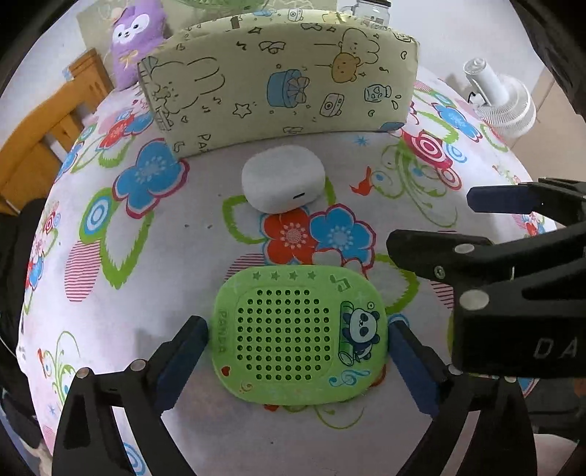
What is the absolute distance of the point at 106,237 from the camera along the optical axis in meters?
0.133

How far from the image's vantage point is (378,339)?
102 millimetres

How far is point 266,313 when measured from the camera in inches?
4.26

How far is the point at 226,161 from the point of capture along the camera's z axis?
0.517ft

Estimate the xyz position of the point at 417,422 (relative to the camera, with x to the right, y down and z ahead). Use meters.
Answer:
(0.072, 0.099, 0.091)

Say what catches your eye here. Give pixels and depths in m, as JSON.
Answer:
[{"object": "box", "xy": [282, 84], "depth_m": 0.118}, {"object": "green case", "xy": [300, 337], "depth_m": 0.104}, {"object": "white pod", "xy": [283, 178], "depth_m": 0.127}]

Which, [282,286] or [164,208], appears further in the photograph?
[164,208]

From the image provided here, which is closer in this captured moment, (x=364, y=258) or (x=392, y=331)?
(x=392, y=331)

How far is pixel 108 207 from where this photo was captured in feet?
0.474

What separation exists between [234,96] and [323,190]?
0.298ft

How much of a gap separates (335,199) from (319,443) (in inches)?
5.87

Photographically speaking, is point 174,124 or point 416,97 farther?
point 416,97

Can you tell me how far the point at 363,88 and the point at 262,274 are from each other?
0.149m

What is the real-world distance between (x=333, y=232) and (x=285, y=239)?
0.029m

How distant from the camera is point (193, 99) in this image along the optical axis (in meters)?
0.111

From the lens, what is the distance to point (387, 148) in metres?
0.168

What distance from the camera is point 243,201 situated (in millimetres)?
144

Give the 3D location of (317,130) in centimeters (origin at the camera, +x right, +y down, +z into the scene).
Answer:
(1.8, -10.3, 16.4)
